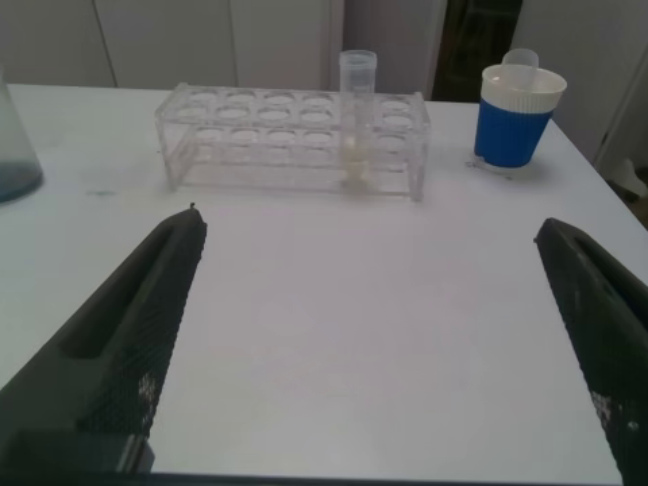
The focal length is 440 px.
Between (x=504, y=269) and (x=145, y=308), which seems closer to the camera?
(x=145, y=308)

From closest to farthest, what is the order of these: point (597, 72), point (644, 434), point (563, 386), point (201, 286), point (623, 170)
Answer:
point (644, 434), point (563, 386), point (201, 286), point (597, 72), point (623, 170)

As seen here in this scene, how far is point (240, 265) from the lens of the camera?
0.34 meters

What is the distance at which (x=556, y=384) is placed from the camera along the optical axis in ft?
0.86

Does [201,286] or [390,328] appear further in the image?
[201,286]

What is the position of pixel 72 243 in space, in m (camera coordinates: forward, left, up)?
(0.358, 0.204, -0.001)

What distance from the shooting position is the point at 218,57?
4.422ft

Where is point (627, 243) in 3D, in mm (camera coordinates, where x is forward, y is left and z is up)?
(367, -260, -1)

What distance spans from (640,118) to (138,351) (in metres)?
1.93

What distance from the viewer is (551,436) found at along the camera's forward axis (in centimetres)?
23.7

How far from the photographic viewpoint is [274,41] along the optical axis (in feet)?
3.85

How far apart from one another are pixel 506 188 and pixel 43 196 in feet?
1.46

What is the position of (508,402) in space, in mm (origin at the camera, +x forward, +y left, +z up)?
(252, -108, -94)

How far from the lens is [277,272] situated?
335mm

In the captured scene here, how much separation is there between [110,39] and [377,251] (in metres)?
1.36

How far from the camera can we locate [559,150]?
49.5cm

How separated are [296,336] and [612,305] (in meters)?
0.22

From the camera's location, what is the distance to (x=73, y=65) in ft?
4.43

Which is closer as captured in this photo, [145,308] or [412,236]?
[145,308]

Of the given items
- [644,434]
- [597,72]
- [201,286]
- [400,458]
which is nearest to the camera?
[644,434]

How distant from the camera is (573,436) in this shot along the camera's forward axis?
0.24m

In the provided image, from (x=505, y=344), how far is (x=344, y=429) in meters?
0.12

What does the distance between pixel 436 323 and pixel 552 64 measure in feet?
4.90
